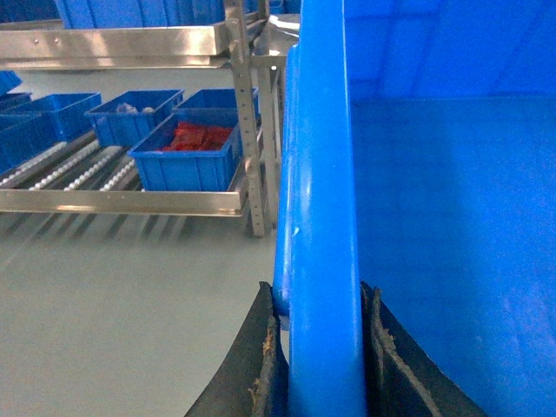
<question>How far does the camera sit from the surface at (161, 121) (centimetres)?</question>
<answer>approx. 164.7 centimetres</answer>
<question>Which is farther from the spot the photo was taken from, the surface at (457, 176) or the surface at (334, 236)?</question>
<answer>the surface at (457, 176)</answer>
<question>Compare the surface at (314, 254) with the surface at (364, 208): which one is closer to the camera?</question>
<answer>the surface at (314, 254)</answer>
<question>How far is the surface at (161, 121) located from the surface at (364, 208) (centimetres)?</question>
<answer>approx. 159.4 centimetres</answer>
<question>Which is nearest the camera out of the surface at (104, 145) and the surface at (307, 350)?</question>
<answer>the surface at (307, 350)</answer>
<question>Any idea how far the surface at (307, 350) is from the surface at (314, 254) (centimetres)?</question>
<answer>approx. 2.1 centimetres</answer>
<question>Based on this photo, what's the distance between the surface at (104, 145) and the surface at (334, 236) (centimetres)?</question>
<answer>approx. 183.4 centimetres</answer>
